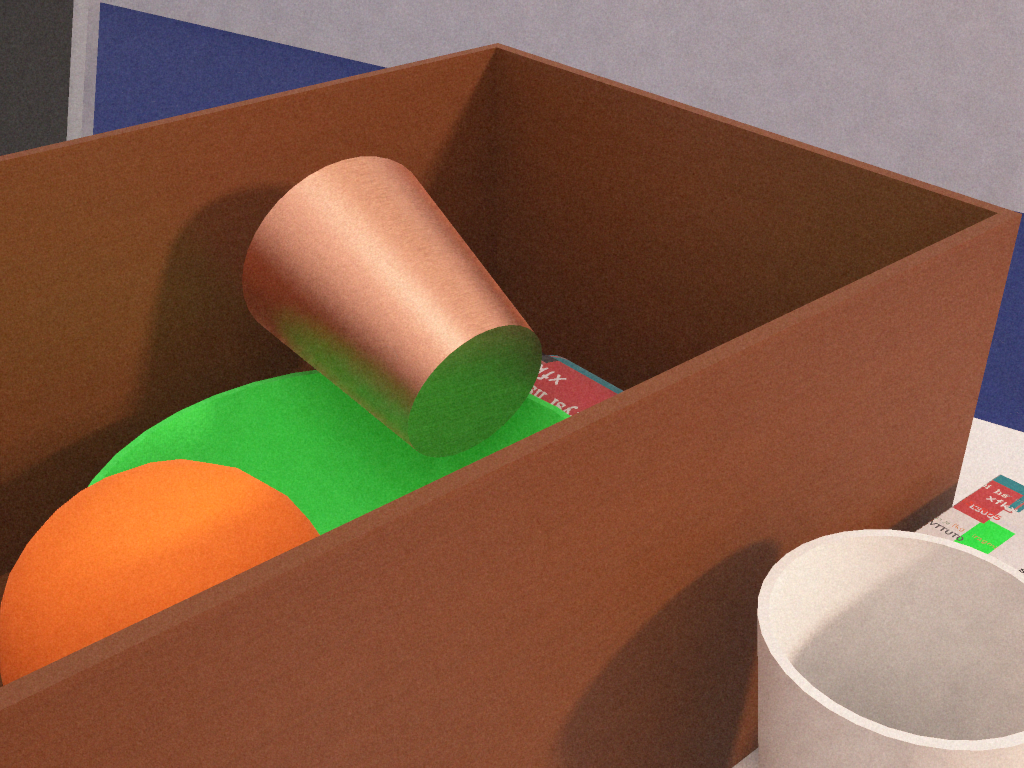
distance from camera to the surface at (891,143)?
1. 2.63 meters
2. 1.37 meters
1
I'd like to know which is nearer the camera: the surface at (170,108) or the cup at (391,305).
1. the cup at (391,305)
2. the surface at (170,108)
1
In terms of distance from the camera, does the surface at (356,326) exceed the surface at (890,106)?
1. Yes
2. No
2
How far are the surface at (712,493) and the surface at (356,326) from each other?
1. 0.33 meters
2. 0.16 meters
2
